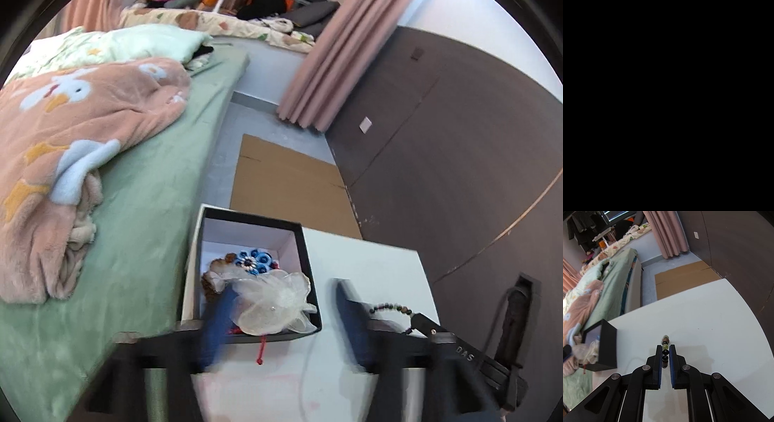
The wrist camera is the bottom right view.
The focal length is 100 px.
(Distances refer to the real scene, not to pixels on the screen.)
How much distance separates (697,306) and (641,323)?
0.138m

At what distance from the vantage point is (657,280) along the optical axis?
3.721 ft

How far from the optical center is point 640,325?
0.237 m

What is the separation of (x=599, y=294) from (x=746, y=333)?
0.633m

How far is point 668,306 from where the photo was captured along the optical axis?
242 mm

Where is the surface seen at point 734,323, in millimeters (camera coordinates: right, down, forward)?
(128, 11, 164)

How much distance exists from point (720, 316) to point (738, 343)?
0.064 meters

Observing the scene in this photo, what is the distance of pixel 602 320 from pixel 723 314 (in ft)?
0.901

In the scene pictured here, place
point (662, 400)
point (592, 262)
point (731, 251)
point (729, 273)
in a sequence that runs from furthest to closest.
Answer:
point (592, 262)
point (729, 273)
point (731, 251)
point (662, 400)

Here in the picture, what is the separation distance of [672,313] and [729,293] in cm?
14.6

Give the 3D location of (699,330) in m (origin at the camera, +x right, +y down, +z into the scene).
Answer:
(0.058, 0.026, 0.184)

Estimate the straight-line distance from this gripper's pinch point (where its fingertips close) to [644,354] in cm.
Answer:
8.6

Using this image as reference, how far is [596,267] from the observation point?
61.5 cm

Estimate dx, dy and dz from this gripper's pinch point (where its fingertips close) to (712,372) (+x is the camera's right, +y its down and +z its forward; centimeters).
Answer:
(7.7, 4.6, 0.7)

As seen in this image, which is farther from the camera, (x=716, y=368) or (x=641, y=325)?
(x=641, y=325)

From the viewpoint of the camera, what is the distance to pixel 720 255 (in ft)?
2.174

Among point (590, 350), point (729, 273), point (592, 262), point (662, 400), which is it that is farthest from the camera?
point (592, 262)

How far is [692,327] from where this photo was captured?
0.628ft

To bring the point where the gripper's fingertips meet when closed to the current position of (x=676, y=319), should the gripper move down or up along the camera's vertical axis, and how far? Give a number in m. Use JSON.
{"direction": "up", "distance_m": 0.038}

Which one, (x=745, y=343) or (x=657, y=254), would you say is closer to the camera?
(x=745, y=343)

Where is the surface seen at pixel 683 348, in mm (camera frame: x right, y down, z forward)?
(27, 58, 173)

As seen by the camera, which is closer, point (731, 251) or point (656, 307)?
point (656, 307)

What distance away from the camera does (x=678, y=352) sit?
172 millimetres

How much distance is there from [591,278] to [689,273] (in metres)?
0.955

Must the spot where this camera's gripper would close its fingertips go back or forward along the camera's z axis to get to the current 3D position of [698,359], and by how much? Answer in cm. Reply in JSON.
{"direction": "forward", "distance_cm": 2.7}

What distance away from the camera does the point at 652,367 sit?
2.96 inches

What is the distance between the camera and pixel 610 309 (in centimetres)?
41.5
